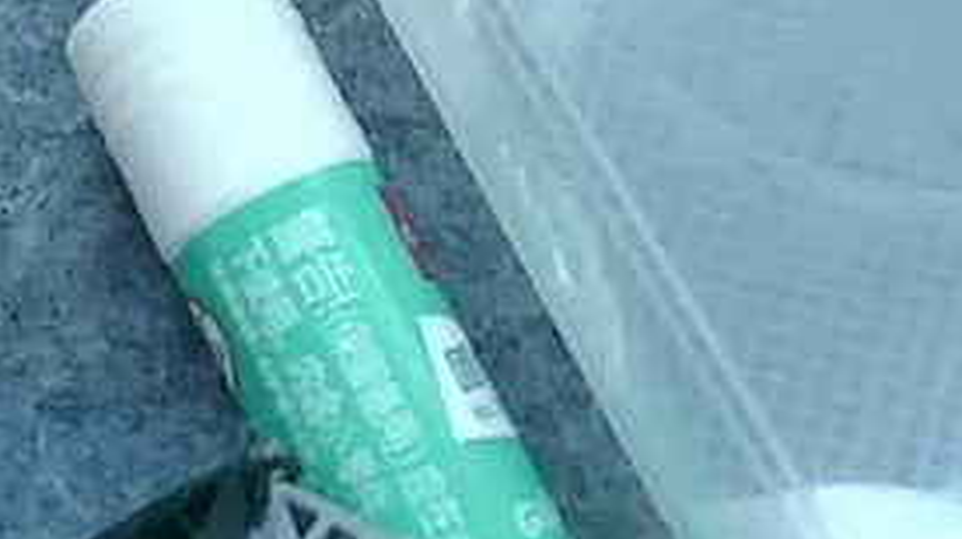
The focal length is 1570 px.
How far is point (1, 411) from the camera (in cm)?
14.2
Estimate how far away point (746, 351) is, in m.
0.140
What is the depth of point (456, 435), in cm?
12.7
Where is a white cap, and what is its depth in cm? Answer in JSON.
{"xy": [218, 96], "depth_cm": 13.3}
